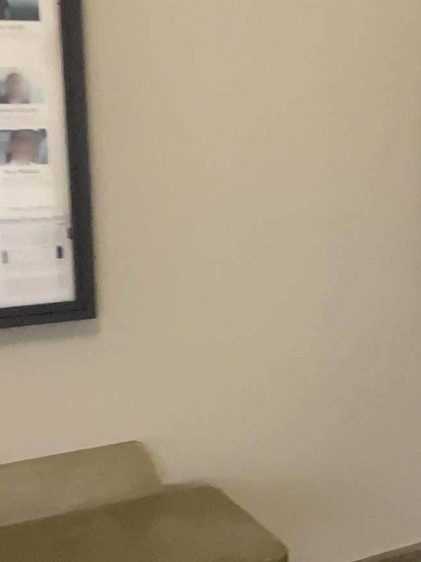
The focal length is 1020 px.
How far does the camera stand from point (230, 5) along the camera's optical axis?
108 inches

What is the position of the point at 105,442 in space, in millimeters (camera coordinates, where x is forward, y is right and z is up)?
(2829, -289, -445)

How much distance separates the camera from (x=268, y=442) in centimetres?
304

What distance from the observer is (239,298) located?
2922 millimetres

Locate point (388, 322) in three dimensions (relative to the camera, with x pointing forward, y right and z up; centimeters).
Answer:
(313, 55, -13)

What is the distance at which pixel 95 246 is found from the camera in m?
2.69

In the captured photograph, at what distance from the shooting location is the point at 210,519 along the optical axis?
2.67m

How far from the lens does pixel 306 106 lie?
2.90m

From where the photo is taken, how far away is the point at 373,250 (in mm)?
3069

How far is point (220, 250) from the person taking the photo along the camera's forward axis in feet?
9.42

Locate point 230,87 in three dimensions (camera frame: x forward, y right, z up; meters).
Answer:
(2.80, 0.05, 0.52)

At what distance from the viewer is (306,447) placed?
122 inches
